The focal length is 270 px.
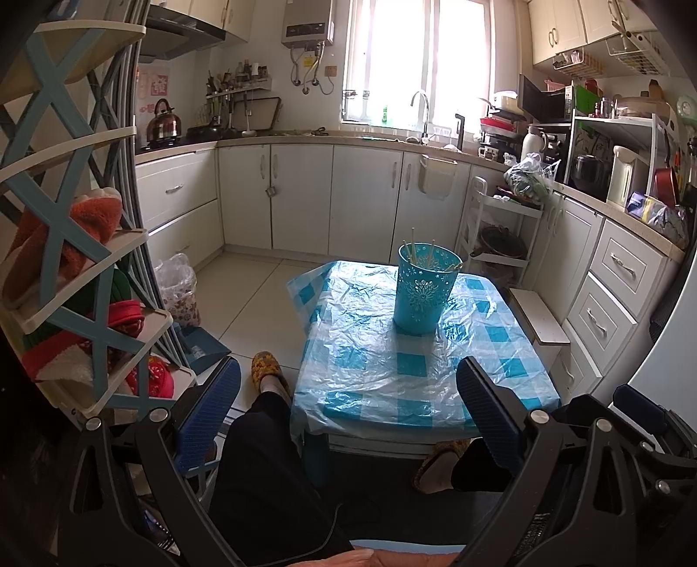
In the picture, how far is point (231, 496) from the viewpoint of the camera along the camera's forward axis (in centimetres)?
22.9

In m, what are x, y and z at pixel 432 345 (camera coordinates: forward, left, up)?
(0.512, -0.174, -0.124)

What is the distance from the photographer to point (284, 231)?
158.6 cm

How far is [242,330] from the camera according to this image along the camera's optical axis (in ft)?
3.672

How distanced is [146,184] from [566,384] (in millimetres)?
1924

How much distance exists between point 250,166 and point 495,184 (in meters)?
1.403

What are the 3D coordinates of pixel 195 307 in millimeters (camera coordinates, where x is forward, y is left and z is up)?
(1062, 673, -105)

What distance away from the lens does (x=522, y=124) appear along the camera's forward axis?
1269 mm

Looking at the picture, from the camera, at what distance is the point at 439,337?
1.750 feet

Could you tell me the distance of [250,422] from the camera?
1.188 feet

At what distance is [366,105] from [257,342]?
1708mm

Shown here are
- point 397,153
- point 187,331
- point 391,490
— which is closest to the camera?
point 391,490

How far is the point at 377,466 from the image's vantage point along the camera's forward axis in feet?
2.132

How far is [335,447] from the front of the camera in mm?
694

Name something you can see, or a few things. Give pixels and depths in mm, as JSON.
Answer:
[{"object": "teal perforated holder", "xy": [423, 290], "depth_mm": 483}, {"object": "checked tablecloth", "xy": [418, 371], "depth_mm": 450}]

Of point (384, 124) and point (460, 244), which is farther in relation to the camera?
point (384, 124)

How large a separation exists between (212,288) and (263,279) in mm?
302

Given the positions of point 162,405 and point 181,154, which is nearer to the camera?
point 162,405
